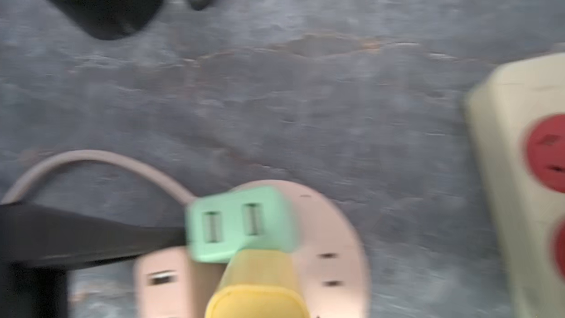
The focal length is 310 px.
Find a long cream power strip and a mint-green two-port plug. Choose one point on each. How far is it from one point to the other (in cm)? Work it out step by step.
Long cream power strip: pixel (546, 139), depth ≈ 15.1 cm
Mint-green two-port plug: pixel (238, 220), depth ≈ 13.5 cm
Difference in the image plane ≈ 15.7 cm
Depth difference = 15.1 - 13.5 = 1.6 cm
Total distance = √(difference in the image plane² + depth difference²) = √(15.7² + 1.6²) = 15.8 cm
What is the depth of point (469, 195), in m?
0.181
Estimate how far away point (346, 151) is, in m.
0.199
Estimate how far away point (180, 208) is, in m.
0.215
